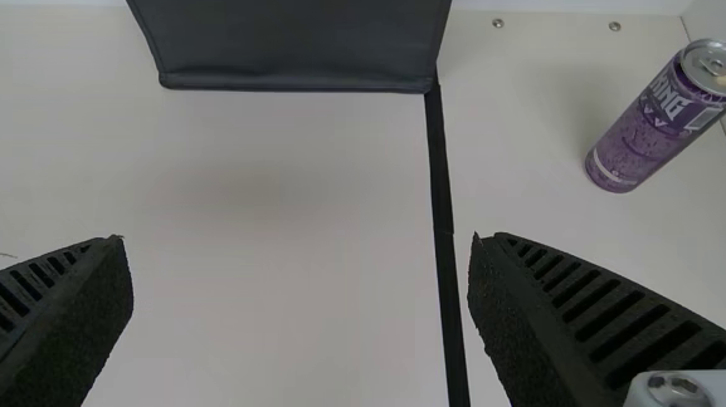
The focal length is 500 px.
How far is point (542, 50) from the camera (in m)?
0.569
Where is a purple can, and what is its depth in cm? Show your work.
Location: (662, 118)
Endpoints: (643, 89), (689, 144)
Apparent span = √((689 - 643)² + (144 - 89)²) = 72 px
Physical span ≈ 5.8 cm
Depth = focal length × physical span / apparent span = 500 × 5.8 / 72 = 40.3 cm
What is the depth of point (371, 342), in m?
0.427
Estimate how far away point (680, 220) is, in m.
0.481
